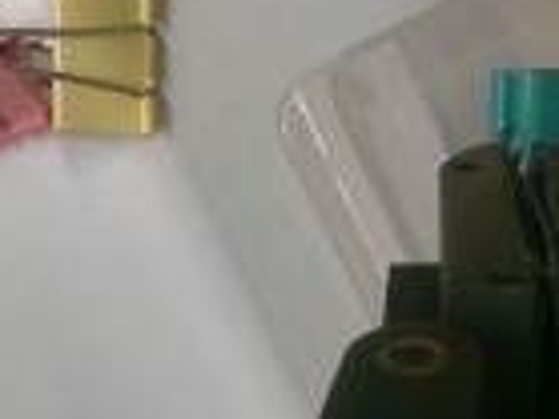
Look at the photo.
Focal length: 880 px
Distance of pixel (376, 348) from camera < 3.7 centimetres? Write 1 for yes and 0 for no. 0
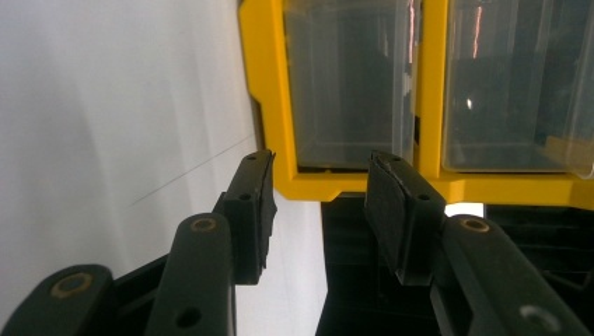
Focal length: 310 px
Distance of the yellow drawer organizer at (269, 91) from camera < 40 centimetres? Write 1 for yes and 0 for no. 1
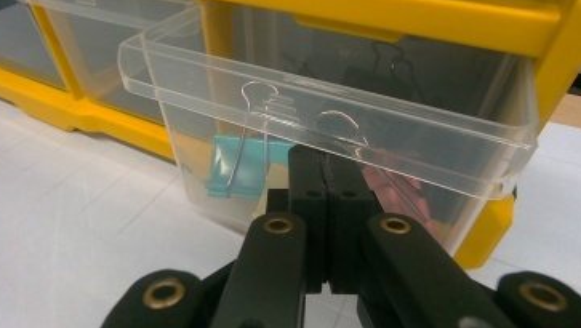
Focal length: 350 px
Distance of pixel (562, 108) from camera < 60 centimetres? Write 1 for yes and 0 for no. 1
